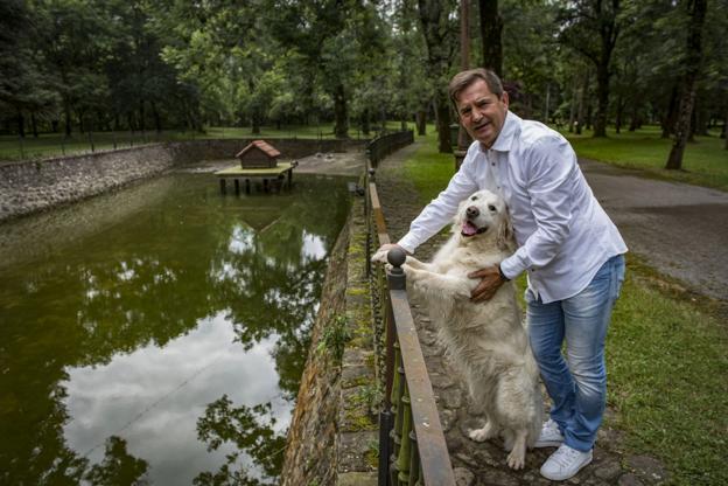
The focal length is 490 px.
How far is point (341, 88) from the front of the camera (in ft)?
133

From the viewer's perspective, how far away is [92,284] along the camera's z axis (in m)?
13.3

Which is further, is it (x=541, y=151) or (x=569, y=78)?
(x=569, y=78)

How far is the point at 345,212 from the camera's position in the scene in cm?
2192

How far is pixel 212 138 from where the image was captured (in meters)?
45.8

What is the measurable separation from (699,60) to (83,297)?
21591 millimetres

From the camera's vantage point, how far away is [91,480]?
659 cm

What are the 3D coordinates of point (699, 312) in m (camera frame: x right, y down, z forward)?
(4.25, 0.88, 6.16)

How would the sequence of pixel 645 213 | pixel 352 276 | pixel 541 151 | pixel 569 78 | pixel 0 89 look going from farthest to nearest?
1. pixel 569 78
2. pixel 0 89
3. pixel 645 213
4. pixel 352 276
5. pixel 541 151

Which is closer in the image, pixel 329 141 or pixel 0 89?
pixel 0 89

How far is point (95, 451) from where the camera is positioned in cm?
711

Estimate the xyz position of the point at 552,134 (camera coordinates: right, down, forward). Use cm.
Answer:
(94, -54, 244)

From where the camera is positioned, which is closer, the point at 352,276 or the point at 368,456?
the point at 368,456

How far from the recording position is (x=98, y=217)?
2142cm

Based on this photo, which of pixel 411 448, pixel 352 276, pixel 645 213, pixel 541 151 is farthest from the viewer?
pixel 645 213

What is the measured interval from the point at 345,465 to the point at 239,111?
68213mm

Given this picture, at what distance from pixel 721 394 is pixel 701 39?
19167 millimetres

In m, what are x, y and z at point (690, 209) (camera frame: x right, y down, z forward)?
(8.52, -0.87, 12.71)

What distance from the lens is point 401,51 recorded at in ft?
91.7

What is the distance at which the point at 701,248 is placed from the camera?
30.1 feet

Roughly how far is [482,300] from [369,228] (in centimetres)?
469

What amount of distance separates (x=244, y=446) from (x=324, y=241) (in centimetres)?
1070

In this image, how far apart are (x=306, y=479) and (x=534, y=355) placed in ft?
9.49
